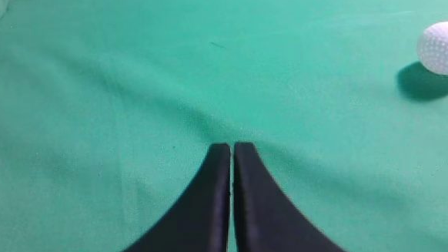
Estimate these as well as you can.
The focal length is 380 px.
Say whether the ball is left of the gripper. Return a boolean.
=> false
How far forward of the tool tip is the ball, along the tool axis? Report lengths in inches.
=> The ball is 6.8 inches ahead.
